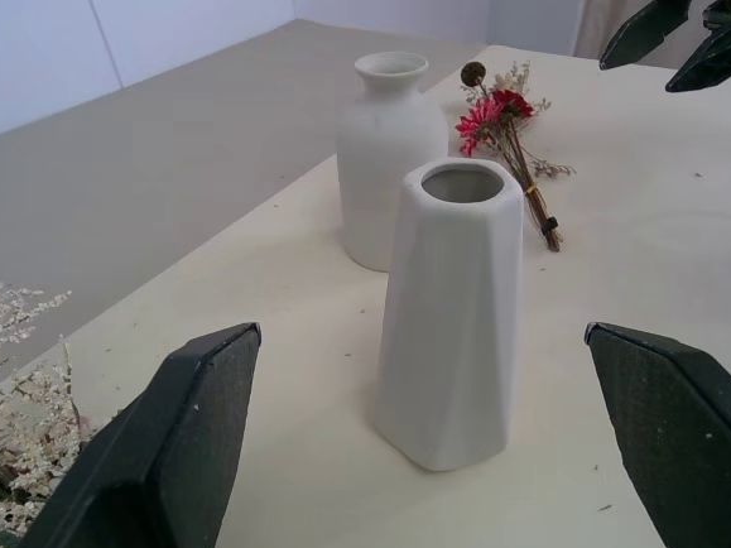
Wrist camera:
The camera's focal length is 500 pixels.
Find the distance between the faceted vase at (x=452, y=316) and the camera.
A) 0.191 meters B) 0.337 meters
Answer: A
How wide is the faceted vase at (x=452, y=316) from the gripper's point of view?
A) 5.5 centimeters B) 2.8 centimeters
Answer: A
